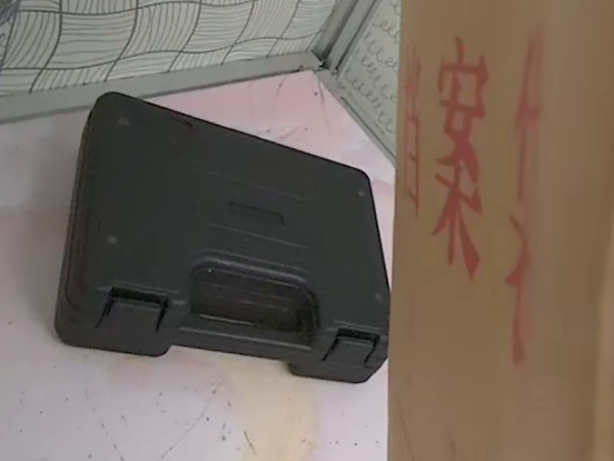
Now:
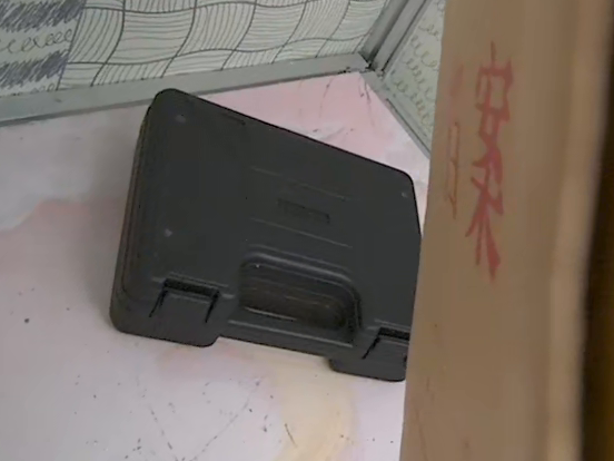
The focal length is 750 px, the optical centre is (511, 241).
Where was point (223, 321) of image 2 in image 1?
[174, 328]
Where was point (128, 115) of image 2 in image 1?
[69, 121]
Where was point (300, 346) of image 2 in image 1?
[257, 351]
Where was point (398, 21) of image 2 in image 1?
[351, 18]
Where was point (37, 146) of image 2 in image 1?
out of view
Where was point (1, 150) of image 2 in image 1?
out of view
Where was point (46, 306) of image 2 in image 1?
out of view
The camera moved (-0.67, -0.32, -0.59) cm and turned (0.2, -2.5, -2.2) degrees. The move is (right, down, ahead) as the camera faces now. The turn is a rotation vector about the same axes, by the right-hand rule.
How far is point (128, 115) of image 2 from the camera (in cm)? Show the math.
Same point in image 1: (69, 121)
Lens distortion: small, but non-square pixels can throw off triangulation
Depth: about 63.3 cm
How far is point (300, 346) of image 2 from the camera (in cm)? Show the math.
Same point in image 1: (257, 351)
Lens distortion: small, but non-square pixels can throw off triangulation
Depth: about 55.5 cm
